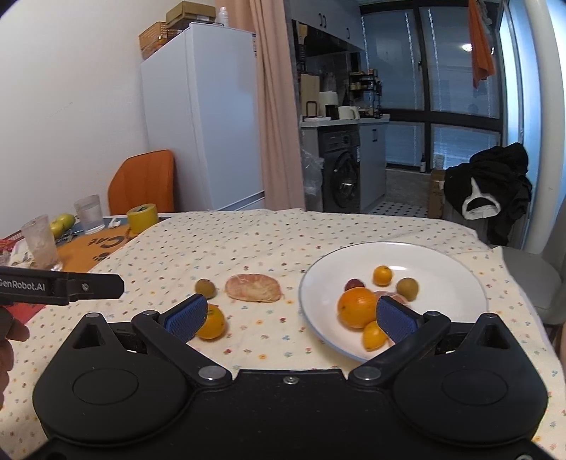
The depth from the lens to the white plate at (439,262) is 296mm.
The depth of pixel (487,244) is 946mm.
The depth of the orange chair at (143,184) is 1130mm.
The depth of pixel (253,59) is 1078mm.
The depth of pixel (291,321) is 280mm.
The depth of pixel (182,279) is 362mm.
